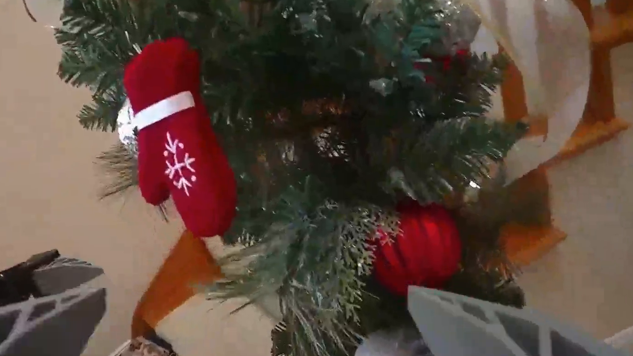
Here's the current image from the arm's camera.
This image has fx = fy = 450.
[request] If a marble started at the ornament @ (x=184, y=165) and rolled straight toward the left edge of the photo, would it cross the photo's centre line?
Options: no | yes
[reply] no
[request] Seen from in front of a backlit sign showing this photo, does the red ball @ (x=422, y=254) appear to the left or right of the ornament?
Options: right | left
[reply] right
